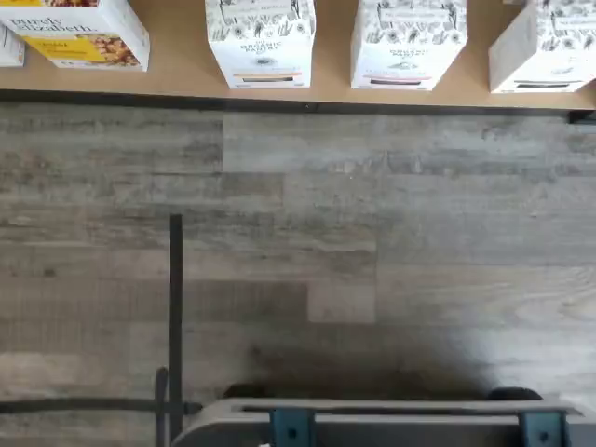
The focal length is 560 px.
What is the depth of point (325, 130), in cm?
90.0
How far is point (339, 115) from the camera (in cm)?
90.1
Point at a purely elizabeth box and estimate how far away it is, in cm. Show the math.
Position in the image: (100, 34)
Opposite edges: (20, 35), (148, 35)
Span in pixels = 148 − 20 = 128 px
Actual span ≈ 17.0 cm
Distance = focal length × actual span / span in pixels = 560 × 17.0 / 128 = 74.4 cm
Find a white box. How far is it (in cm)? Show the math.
Position in the image: (262, 39)
Opposite edges: (209, 44), (312, 44)
Span in pixels = 312 − 209 = 103 px
Actual span ≈ 12.1 cm
Distance = focal length × actual span / span in pixels = 560 × 12.1 / 103 = 65.8 cm
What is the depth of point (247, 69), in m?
0.741
